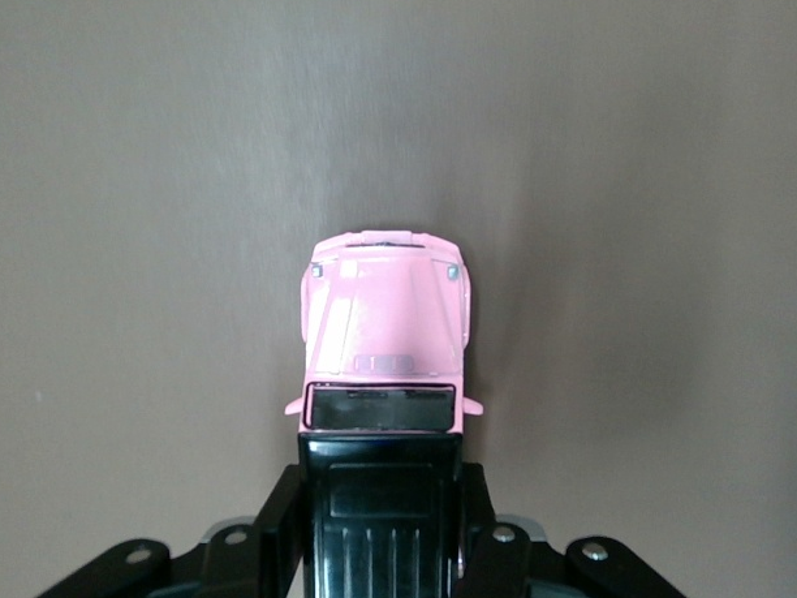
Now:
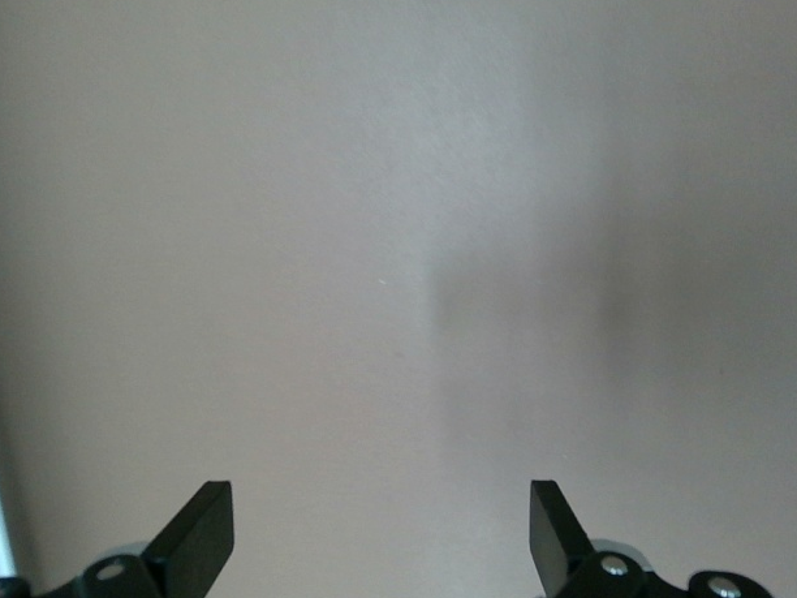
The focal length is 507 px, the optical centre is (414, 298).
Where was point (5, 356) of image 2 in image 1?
out of view
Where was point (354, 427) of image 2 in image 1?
out of view
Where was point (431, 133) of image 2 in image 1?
[129, 162]
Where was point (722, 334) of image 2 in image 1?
[549, 517]
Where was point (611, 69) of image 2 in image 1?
[420, 107]
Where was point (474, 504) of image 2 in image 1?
out of view
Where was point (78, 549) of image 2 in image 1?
out of view
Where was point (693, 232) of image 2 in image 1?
[521, 370]
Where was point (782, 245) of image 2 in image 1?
[636, 401]
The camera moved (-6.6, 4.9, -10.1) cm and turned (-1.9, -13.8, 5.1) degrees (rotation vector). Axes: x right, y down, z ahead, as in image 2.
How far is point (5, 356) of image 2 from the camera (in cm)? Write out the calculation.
Match in image 1: out of view, so can't triangulate
Depth by eye ≈ 39.5 cm
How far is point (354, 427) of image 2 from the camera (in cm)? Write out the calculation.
Match in image 1: out of view, so can't triangulate
Depth by eye ≈ 33.4 cm
